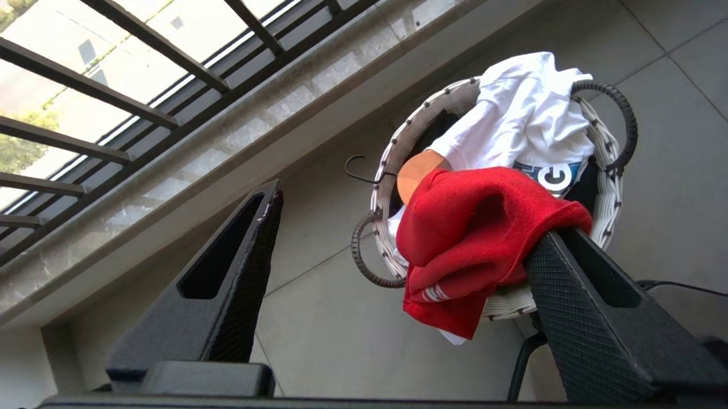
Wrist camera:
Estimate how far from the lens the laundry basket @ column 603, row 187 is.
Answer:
~54.7 centimeters
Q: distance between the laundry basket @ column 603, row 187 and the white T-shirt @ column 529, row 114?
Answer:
~15.7 centimeters
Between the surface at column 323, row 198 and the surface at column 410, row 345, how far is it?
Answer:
~45.1 centimeters
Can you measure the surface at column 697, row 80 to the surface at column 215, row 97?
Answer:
~105.8 centimeters
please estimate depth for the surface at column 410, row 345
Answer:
~94.0 centimeters
